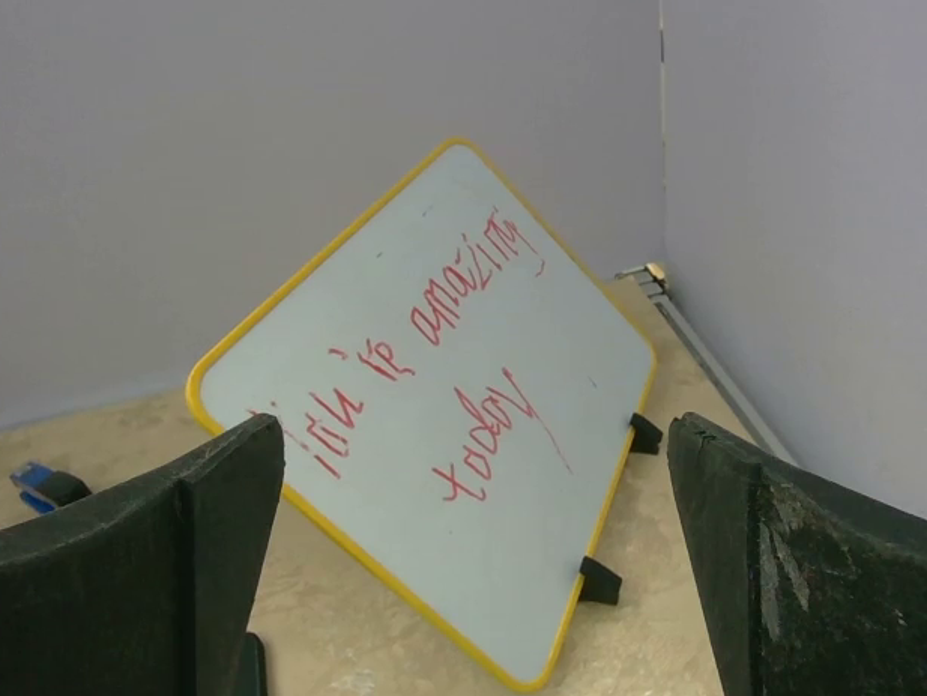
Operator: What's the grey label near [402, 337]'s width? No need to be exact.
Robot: I can't tell, because I don't see any grey label.
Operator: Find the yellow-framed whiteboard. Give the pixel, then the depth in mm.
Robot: [436, 394], 430 millimetres
